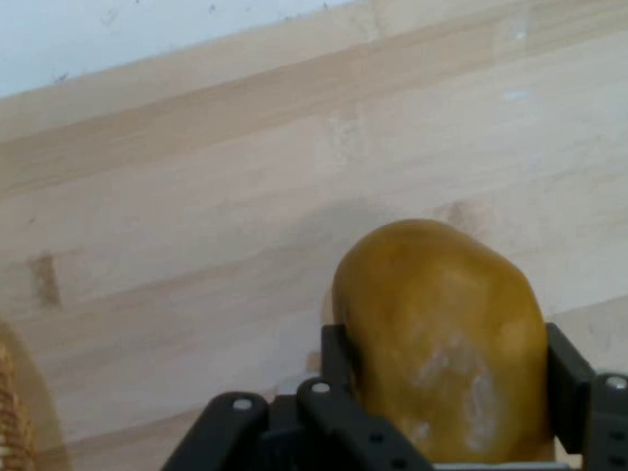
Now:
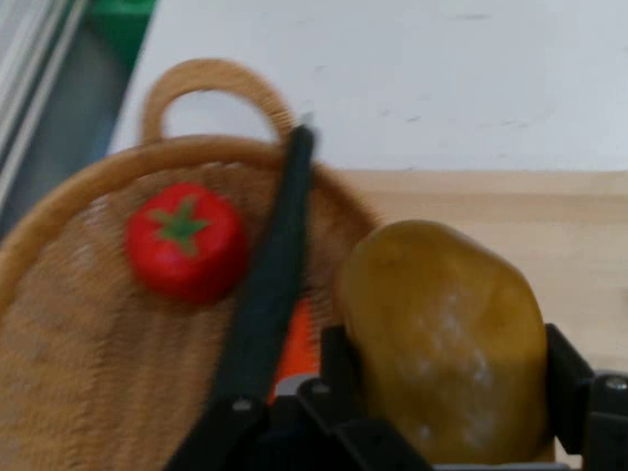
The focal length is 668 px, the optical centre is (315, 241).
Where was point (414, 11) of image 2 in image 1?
out of view
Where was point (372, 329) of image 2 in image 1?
moved
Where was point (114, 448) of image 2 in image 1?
out of view
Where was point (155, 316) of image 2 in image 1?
out of view
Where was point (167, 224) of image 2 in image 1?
out of view
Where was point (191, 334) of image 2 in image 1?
out of view
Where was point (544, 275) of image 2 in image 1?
[310, 222]
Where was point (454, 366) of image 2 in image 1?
moved
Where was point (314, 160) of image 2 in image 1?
out of view
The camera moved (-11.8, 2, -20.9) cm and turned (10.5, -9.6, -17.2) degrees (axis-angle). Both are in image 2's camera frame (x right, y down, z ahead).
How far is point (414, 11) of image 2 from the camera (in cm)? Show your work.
In image 1: out of view, so can't triangulate
Depth ≈ 61.0 cm
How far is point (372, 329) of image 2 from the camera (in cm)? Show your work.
In image 1: it moved, so can't triangulate
Depth ≈ 16.2 cm
